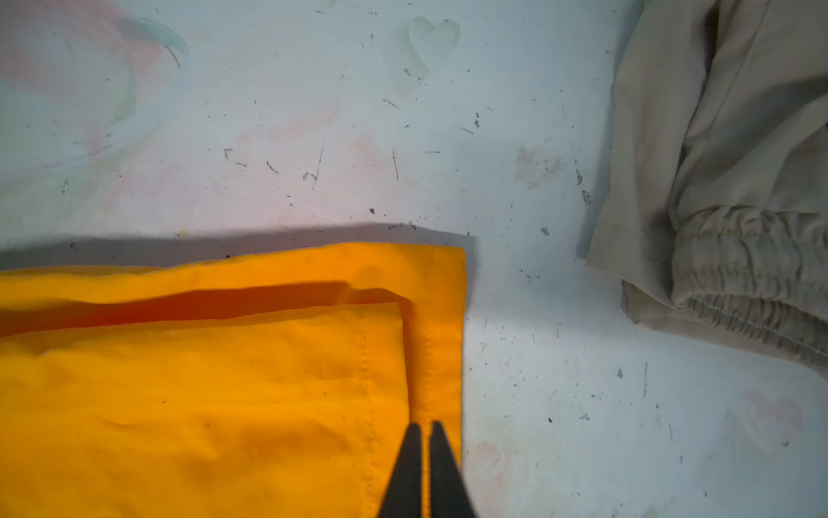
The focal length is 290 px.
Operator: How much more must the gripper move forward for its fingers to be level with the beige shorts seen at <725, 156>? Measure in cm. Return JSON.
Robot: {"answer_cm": 9.9}
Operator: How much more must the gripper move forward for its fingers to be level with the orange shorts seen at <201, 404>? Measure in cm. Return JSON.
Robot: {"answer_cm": 4.5}
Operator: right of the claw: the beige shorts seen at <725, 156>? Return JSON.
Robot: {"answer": true}
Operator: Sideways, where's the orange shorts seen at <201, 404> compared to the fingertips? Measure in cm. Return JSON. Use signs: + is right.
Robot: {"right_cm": -11.2}
